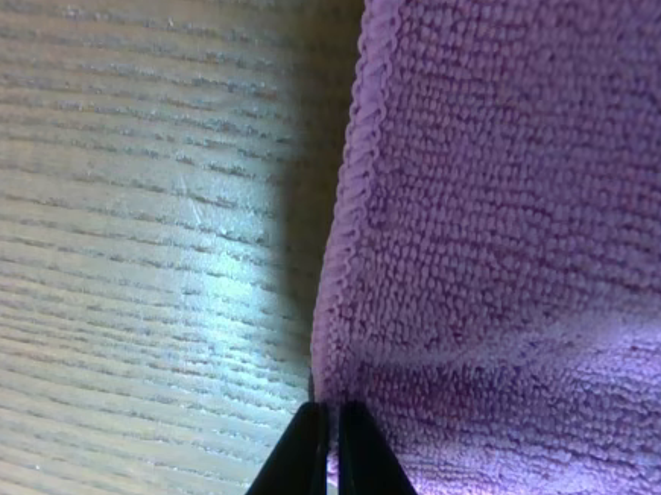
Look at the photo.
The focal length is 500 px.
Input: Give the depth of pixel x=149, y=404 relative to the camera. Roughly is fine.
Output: 4 in
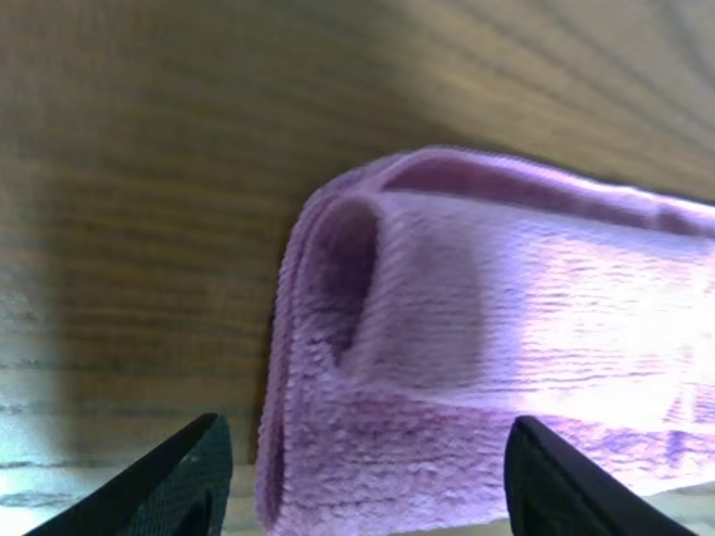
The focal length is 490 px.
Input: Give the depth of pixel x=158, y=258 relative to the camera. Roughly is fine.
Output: 5 in
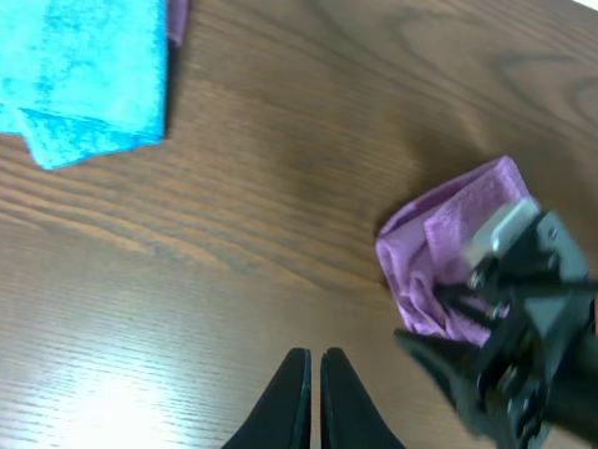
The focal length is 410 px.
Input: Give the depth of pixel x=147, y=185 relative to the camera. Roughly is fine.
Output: 12 in
